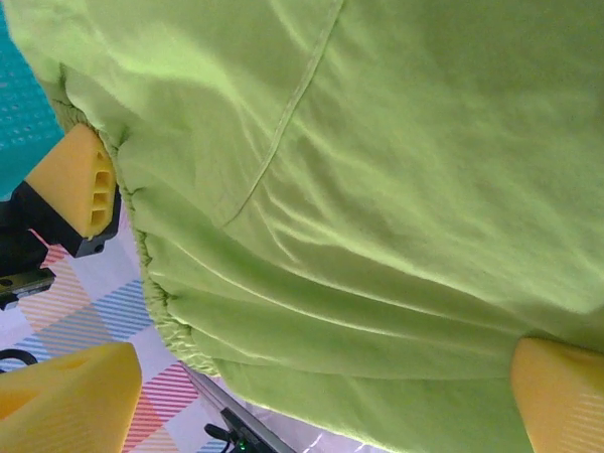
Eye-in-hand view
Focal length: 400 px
sideways and up-down TCP shift to the lime green shorts at (403,171): Right 1.9 cm / up 4.0 cm
the teal basket at (20,111) left-right relation to gripper: Left
gripper advance to level with the lime green shorts at (403,171): 2.1 cm
forward distance from the fingertips along the gripper's pointing direction to the teal basket at (20,111): 30.7 cm
